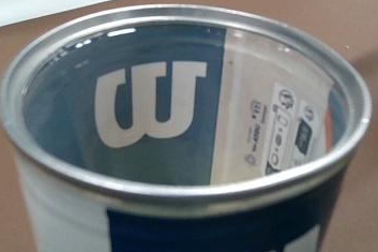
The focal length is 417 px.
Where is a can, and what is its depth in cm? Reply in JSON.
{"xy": [184, 193], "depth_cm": 7.1}
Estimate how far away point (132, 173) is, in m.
0.141
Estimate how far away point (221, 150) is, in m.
0.144
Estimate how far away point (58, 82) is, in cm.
11.1
